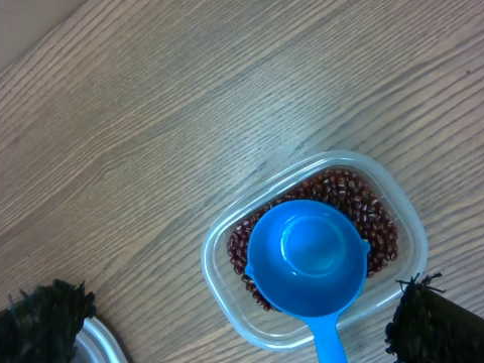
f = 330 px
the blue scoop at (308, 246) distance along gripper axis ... 0.153 m
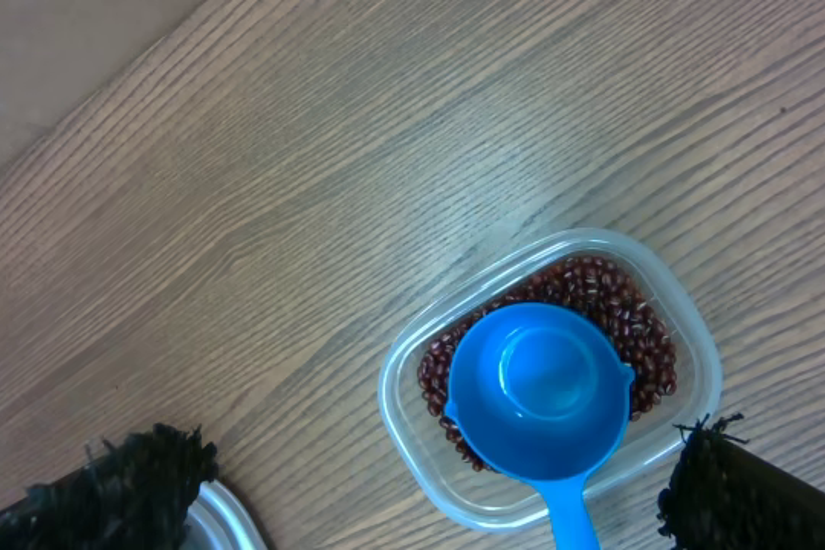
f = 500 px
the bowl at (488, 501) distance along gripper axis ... 0.114 m
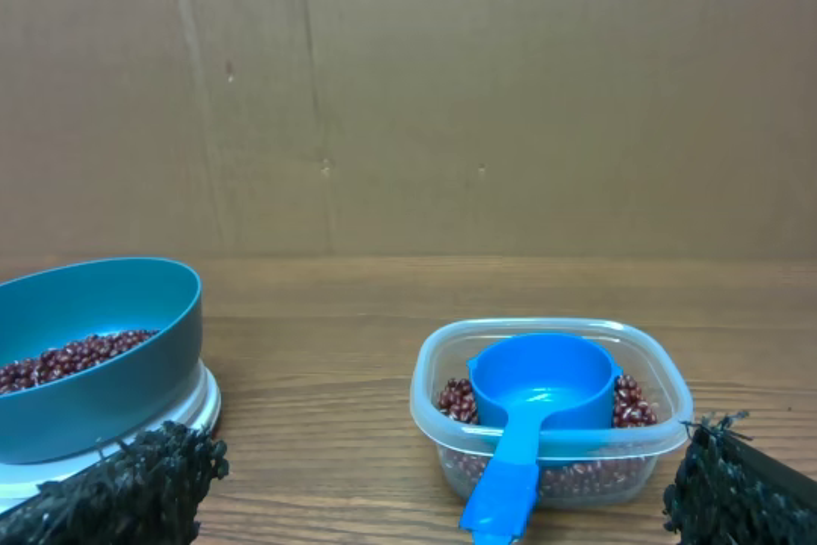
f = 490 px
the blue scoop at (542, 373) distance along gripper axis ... 0.204 m
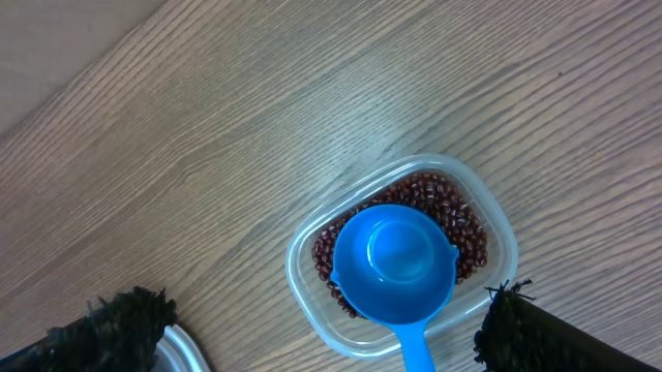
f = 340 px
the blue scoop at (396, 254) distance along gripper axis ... 0.151 m
